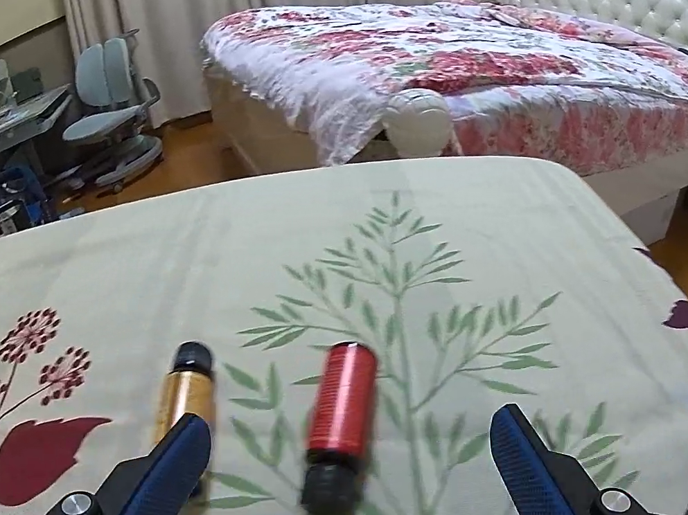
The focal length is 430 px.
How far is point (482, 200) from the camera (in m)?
0.306
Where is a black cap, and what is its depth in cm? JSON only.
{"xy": [329, 497], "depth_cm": 13.8}
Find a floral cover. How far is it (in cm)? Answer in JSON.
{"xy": [591, 97], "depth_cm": 68.0}
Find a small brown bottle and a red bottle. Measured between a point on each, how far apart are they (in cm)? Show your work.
Small brown bottle: pixel (187, 390), depth ≈ 16.9 cm
Red bottle: pixel (341, 421), depth ≈ 15.3 cm
Difference in the image plane ≈ 6.5 cm
Depth difference = 16.9 - 15.3 = 1.6 cm
Total distance = √(difference in the image plane² + depth difference²) = √(6.5² + 1.6²) = 6.7 cm
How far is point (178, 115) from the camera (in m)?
2.455
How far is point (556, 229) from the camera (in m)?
0.275
